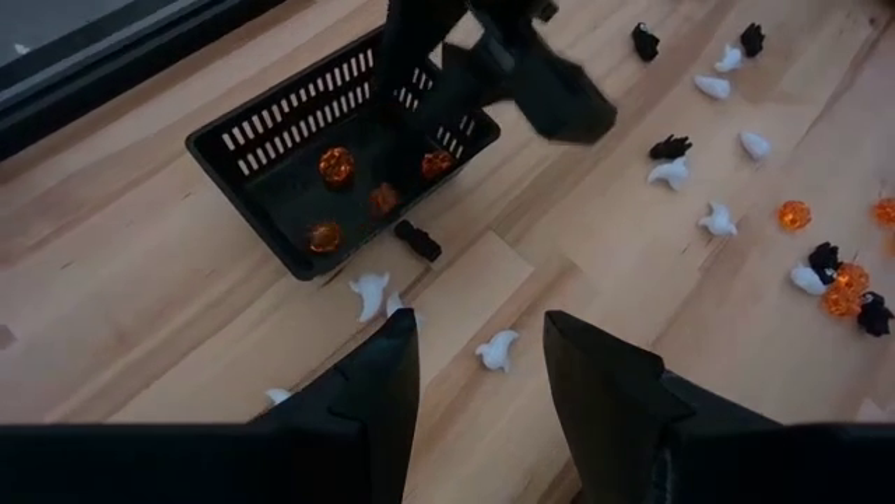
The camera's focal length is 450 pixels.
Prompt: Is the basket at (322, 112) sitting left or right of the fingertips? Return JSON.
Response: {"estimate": "left"}

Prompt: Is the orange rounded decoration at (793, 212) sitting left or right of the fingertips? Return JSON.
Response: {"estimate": "right"}

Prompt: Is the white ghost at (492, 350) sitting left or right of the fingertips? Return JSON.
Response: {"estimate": "right"}

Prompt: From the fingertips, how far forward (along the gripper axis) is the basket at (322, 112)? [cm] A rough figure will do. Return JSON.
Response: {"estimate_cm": 23}

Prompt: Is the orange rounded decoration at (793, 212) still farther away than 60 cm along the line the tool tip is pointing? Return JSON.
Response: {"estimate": false}

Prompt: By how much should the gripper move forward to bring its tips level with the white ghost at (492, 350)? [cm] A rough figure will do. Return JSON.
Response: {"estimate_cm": 15}

